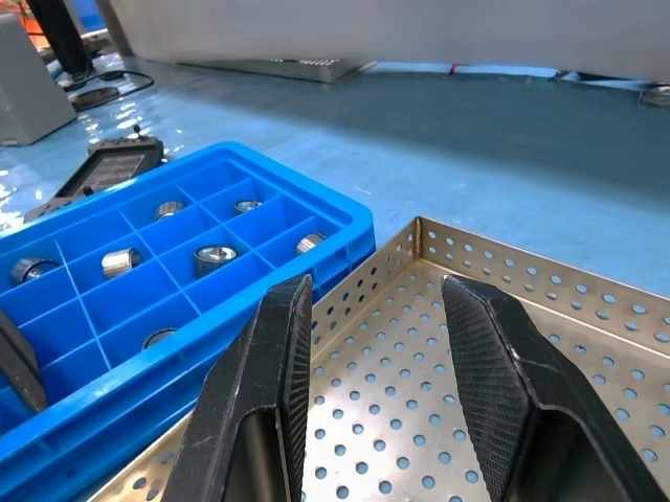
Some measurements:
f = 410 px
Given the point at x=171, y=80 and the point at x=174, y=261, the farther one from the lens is the point at x=171, y=80.
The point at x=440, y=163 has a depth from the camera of 42.0 cm.
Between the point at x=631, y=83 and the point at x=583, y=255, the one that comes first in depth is the point at x=583, y=255.
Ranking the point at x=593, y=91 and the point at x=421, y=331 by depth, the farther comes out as the point at x=593, y=91.
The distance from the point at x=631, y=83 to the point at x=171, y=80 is 84.4 cm.
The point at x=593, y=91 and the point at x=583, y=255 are 32.7 cm apart.
